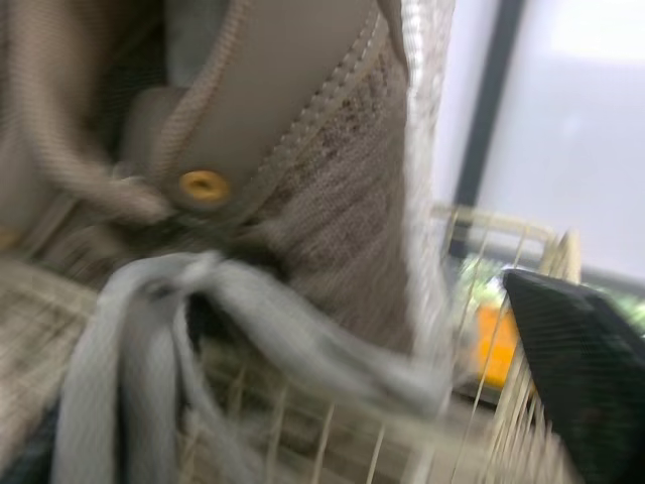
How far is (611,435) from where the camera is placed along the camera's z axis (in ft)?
0.21

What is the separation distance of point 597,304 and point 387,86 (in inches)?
2.24

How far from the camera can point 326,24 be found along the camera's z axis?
0.07 meters

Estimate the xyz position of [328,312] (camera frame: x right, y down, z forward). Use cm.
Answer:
(0.1, 1.4, 8.4)

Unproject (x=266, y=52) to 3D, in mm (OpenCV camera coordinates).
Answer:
(-10, -33, 68)

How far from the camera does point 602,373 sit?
0.214 feet

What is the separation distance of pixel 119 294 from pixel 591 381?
82 millimetres

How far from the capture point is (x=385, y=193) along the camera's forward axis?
86mm

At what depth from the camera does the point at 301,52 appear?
0.07 meters

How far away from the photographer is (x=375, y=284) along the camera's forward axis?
0.288ft

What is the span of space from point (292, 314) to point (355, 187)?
1.12 inches

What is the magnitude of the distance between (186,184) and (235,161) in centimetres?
1.1

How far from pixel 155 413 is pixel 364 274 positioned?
47 millimetres

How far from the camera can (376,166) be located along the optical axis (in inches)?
3.24

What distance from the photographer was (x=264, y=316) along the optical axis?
3.09 inches

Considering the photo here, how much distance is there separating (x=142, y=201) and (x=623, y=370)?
3.52 inches

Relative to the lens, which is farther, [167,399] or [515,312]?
[515,312]

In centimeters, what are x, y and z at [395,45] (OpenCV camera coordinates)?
(1.6, -4.2, 8.2)

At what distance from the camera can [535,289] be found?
0.09 meters
